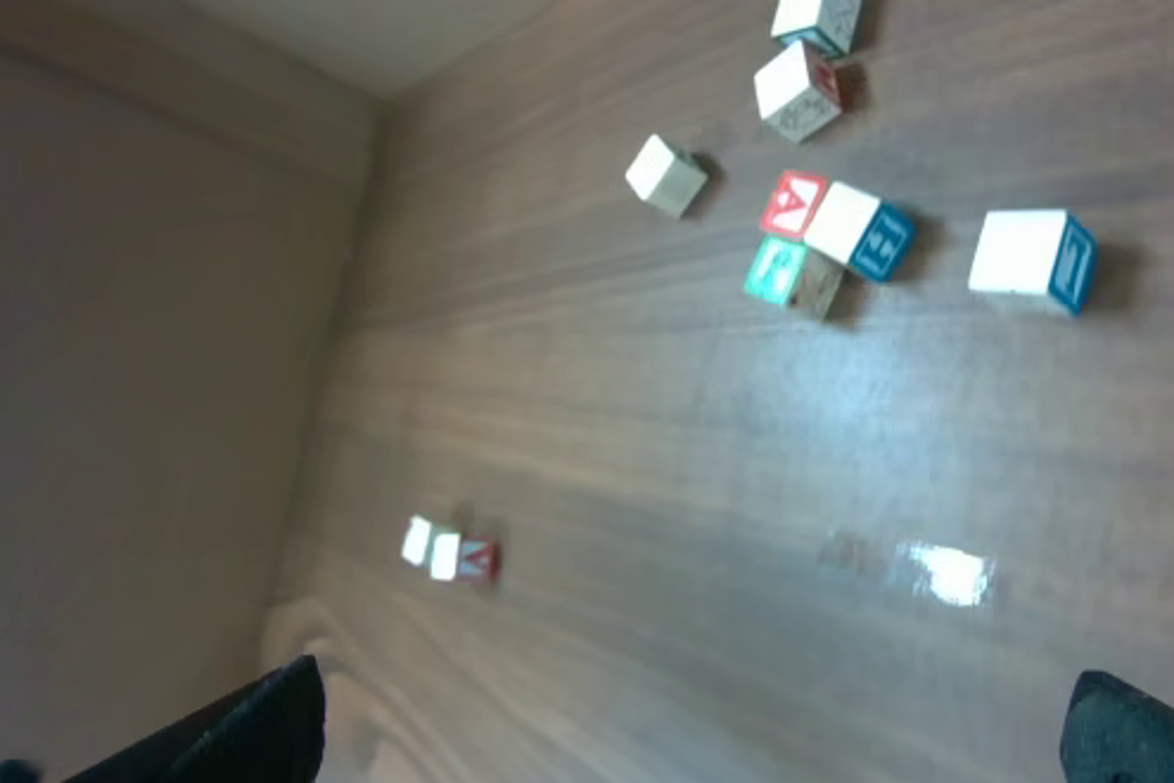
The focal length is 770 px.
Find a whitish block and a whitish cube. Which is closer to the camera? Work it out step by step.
Whitish block: pixel (667, 179), depth ≈ 44.0 cm
Whitish cube: pixel (793, 276), depth ≈ 35.1 cm
Comparison: 35.1 < 44.0
Answer: whitish cube
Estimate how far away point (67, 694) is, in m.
0.751
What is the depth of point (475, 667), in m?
0.532
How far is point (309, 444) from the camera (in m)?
0.854
